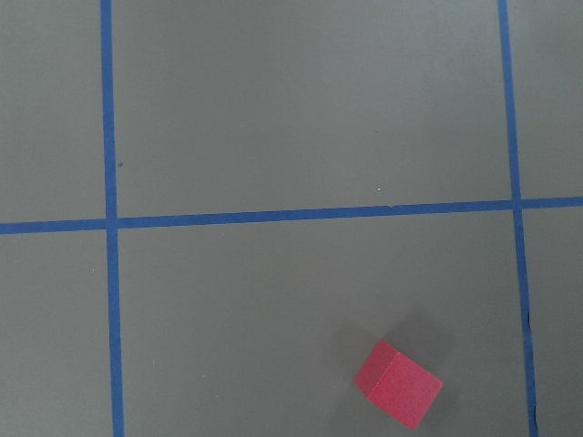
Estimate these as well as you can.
Range to the spot at (297, 304) in centimetres? A rough figure will do. Leave out the unit. -> 41
What's the camera depth reading for the spot at (126, 177) in centimetres? A rough figure will do. Leave out the unit. -> 40
Depth of the spot at (178, 198) from the viewer in centimetres? A rough figure will do. Leave out the unit. -> 40
Guess how far the spot at (406, 265) is from the lens. I need it in centimetres. A rough figure will do. Leave out the unit. -> 42
Work out how far the spot at (580, 375) is from the camera's viewpoint. I need it in centimetres. A rough figure will do. Leave out the unit. -> 44
So how far away from us is the spot at (526, 46) in this picture in centimetres? A rough figure will do. Leave out the unit. -> 44
